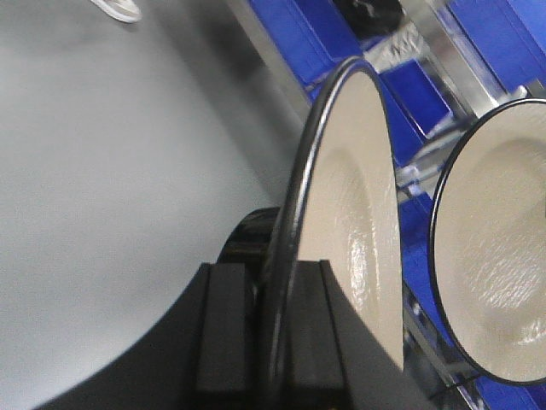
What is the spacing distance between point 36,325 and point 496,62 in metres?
1.668

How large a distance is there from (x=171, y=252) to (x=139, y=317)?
230 millimetres

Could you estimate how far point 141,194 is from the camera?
1343 mm

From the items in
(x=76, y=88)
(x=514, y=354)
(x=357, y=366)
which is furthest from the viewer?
(x=76, y=88)

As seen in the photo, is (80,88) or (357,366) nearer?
(357,366)

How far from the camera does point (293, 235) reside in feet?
0.312

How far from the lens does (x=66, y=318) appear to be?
1.050m

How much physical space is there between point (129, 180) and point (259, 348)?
4.340 feet

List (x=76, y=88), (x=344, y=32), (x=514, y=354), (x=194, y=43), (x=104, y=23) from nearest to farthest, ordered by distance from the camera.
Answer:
(x=514, y=354)
(x=76, y=88)
(x=104, y=23)
(x=344, y=32)
(x=194, y=43)

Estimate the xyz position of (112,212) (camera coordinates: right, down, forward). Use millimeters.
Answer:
(-446, 79, 1247)

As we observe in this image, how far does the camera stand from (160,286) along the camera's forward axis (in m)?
1.246

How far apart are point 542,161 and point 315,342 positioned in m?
0.359

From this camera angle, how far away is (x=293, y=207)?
9.8 centimetres

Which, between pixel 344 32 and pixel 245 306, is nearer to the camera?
pixel 245 306

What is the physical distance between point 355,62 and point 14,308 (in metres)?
1.103

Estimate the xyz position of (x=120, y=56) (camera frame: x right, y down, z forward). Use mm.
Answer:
(-517, -468, 1536)

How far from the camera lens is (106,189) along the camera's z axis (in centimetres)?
126.5

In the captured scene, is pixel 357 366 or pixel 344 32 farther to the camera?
pixel 344 32

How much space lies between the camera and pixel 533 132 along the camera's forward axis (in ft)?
1.134

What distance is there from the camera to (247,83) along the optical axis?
80.65 inches

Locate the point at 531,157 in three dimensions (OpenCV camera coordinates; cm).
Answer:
(22.2, -2.3, 35.1)

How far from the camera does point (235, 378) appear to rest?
7.1 cm

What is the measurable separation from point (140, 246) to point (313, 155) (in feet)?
4.038
